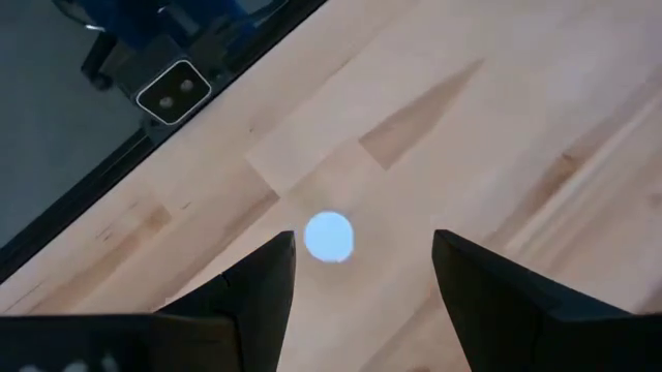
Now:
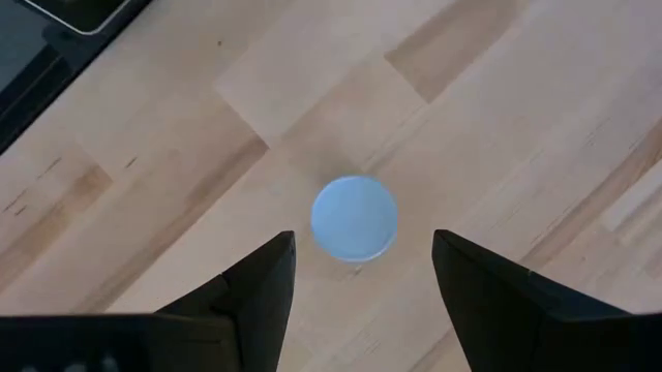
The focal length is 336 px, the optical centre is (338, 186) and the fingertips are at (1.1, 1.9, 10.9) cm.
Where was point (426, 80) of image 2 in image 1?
[384, 156]
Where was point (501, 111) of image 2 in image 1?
[432, 177]
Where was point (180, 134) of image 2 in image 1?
[221, 187]
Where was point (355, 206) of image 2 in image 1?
[333, 233]
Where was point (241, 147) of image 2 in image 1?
[261, 197]
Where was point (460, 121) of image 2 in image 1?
[406, 183]
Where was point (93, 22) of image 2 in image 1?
[174, 117]
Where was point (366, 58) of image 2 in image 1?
[345, 141]
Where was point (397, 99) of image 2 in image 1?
[365, 168]
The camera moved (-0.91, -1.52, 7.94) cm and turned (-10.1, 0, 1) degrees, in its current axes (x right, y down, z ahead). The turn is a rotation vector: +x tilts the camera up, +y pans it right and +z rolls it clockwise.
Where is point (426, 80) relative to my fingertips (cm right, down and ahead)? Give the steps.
Match in image 1: (384, 156)
Lens distortion: small
With the camera's turn undone = (384, 156) rotated by (10.1, 0, -1) degrees = (384, 94)
Shift in x = 384 - 426 = -42 px
Pixels from centre = 384 - 338 = 46 px
Depth = (focal length * move right - pixels from centre * move ahead) / shift = (336 * (-0.91) - 46 * 7.94) / (-42) = (-305.76 - 365.24) / (-42) = -671 / (-42) = 16.0 cm
Right of the camera = (x - centre x) * depth / focal length = (426 - 338) * 16.0 / 336 = 4.2 cm
Down from the camera = (y - centre y) * depth / focal length = (80 - 186) * 16.0 / 336 = -5.0 cm
From the fingertips = (right, down, depth) - fingertips = (4.2, -5.0, 16.0) - (1.1, 1.9, 10.9) = (3.1, -6.9, 5.1) cm
Is that point where the fingertips would close? no
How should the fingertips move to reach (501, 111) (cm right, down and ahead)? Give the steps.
Match in image 1: (432, 177)
Lens distortion: small
With the camera's turn undone = (432, 177) rotated by (10.1, 0, -1) degrees = (433, 115)
Shift in x = 433 - 501 = -68 px
Pixels from centre = 433 - 338 = 95 px
Depth = (focal length * move right - pixels from centre * move ahead) / shift = (336 * (-0.91) - 95 * 7.94) / (-68) = (-305.76 - 754.3) / (-68) = -1060.06 / (-68) = 15.6 cm
Right of the camera = (x - centre x) * depth / focal length = (501 - 338) * 15.6 / 336 = 7.6 cm
Down from the camera = (y - centre y) * depth / focal length = (111 - 186) * 15.6 / 336 = -3.5 cm
From the fingertips = (right, down, depth) - fingertips = (7.6, -3.5, 15.6) - (1.1, 1.9, 10.9) = (6.5, -5.4, 4.7) cm
Is that point where the fingertips would close? no
